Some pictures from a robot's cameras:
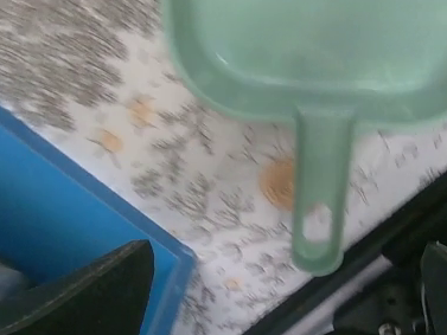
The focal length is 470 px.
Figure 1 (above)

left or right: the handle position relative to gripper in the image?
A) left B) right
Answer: B)
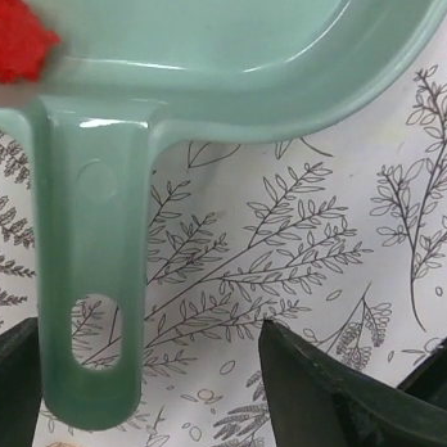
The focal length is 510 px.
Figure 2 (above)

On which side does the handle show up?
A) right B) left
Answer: B)
